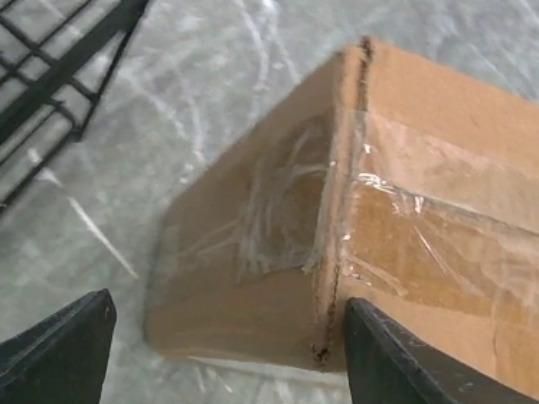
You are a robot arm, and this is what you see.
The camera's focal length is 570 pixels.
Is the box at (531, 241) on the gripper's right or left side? Right
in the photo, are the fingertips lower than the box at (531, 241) Yes
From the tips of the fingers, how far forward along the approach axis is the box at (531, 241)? Approximately 0.033 m
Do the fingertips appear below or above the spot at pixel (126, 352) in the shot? Above
